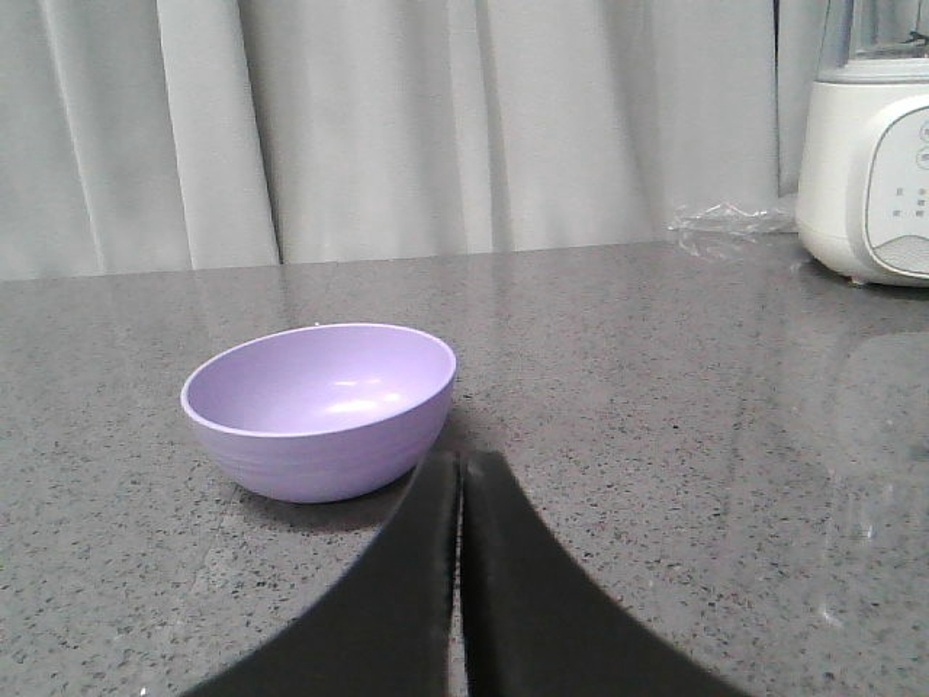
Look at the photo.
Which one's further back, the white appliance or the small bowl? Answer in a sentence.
That would be the white appliance.
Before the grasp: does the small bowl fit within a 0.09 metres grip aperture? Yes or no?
no
